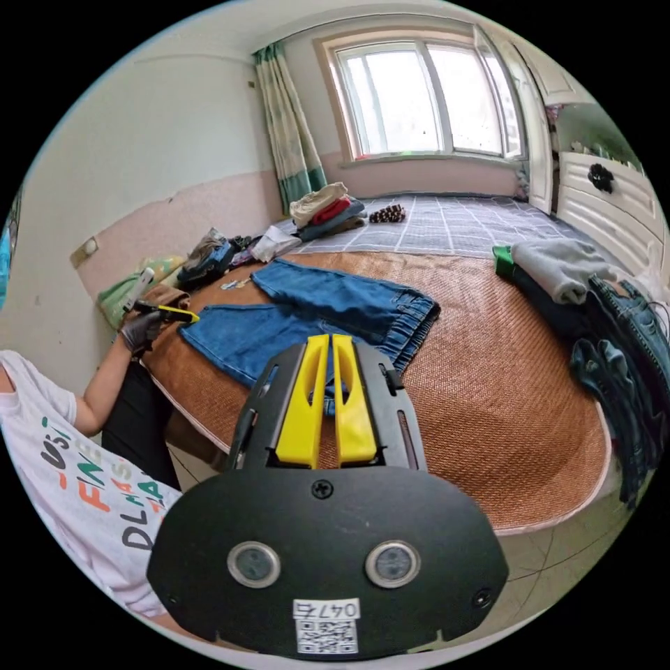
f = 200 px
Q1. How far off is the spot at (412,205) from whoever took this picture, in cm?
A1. It's about 174 cm away.

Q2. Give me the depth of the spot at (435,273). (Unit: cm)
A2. The camera is 69 cm from the spot at (435,273).

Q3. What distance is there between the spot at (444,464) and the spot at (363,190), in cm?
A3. roughly 324 cm

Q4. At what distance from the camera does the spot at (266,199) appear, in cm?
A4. Roughly 233 cm from the viewpoint.

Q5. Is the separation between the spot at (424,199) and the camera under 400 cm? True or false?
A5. true

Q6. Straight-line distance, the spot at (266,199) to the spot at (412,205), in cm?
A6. ~201 cm

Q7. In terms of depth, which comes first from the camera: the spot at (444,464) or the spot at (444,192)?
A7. That would be the spot at (444,464).

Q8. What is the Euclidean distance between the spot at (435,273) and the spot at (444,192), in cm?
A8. 245 cm or so.

